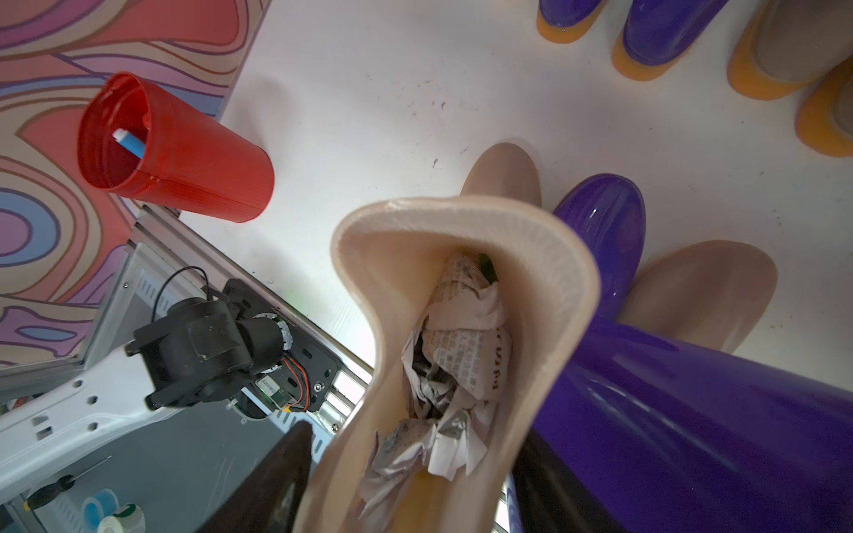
The paper-stuffed beige rubber boot at <700, 296> closer than 21 centimetres to the fingertips?
Answer:
no
What translation of the gripper, in its own frame, lands the fingertips on the glossy purple rubber boot at <602, 209>?
Answer:
16.2 centimetres to the right, 1.4 centimetres up and 18.8 centimetres forward, gripper frame.
